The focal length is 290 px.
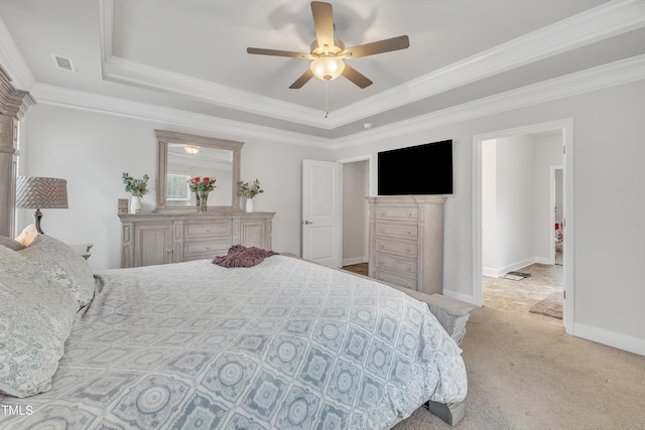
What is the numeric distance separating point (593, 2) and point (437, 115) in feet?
6.22

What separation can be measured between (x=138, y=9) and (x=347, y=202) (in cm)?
473

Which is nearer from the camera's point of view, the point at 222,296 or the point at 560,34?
the point at 222,296

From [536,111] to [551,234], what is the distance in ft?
13.1

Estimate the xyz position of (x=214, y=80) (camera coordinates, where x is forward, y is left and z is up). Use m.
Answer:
(3.38, 1.27, 1.59)

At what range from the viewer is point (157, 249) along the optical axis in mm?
3533

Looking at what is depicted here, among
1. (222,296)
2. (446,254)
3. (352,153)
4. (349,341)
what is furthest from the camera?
(352,153)

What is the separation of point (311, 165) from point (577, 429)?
176 inches

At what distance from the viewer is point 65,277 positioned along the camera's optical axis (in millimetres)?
1419

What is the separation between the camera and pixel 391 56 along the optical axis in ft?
9.25

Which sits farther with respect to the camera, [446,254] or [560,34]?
[446,254]

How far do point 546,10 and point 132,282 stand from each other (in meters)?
3.47

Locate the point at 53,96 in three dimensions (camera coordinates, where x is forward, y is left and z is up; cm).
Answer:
(319, 297, 132)

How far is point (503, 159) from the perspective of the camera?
516 centimetres

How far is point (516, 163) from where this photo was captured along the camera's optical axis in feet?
18.0

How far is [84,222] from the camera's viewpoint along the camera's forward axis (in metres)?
3.38

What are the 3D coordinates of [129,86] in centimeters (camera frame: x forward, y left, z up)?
(312, 210, 140)

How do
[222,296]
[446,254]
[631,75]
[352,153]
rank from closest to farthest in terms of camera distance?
[222,296] < [631,75] < [446,254] < [352,153]

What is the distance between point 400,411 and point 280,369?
2.27 feet

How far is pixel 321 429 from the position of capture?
3.65ft

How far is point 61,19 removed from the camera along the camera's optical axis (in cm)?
196

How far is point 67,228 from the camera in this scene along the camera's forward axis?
129 inches

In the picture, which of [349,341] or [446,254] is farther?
[446,254]
